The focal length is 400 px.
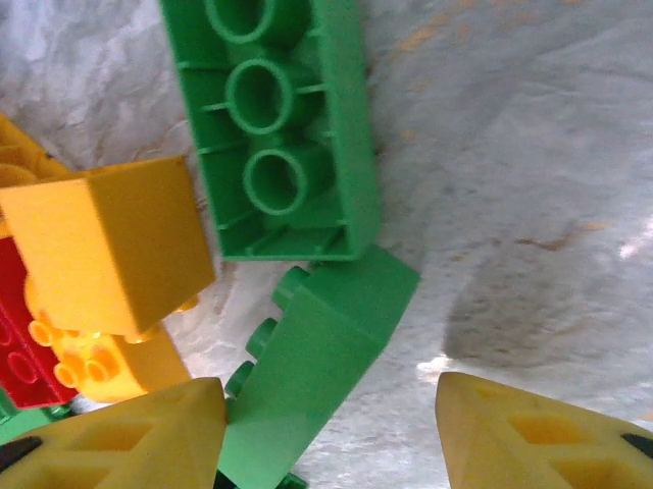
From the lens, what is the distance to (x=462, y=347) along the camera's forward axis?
0.328 ft

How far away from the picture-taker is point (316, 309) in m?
0.072

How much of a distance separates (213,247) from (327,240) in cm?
5.1

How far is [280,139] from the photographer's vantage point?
7.8 centimetres

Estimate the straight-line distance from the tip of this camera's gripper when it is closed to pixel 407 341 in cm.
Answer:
2.5

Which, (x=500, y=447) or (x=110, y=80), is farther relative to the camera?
(x=110, y=80)

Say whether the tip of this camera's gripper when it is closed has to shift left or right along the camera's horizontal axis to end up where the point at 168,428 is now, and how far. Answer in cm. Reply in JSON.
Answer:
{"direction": "left", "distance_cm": 2.8}

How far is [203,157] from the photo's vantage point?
0.080 m

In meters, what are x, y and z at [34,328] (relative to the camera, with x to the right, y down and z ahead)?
(-0.093, 0.027, 0.125)

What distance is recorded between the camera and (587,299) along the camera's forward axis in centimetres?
8.5

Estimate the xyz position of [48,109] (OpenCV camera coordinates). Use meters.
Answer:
(-0.086, -0.042, 0.121)

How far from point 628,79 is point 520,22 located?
0.021 metres

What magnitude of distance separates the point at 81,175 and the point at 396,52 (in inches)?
3.01

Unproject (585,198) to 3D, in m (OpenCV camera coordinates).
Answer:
(0.051, -0.009, 0.079)

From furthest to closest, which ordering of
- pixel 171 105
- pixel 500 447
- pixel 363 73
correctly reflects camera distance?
pixel 171 105 > pixel 363 73 > pixel 500 447

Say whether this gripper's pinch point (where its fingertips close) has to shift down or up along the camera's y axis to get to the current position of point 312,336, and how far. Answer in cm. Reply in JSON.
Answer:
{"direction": "up", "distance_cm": 1.8}

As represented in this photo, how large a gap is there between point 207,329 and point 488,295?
0.286ft

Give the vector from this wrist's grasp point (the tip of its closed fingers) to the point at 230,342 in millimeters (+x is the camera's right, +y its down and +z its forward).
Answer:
(-33, -4, 36)

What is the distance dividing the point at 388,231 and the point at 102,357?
0.097 metres

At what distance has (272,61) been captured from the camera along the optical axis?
0.071 m

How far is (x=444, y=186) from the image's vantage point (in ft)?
0.287

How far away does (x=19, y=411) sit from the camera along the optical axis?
15.9 cm

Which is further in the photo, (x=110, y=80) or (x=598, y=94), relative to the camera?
(x=110, y=80)

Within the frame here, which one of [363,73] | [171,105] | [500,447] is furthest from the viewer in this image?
[171,105]

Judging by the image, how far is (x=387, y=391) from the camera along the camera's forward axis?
113 mm
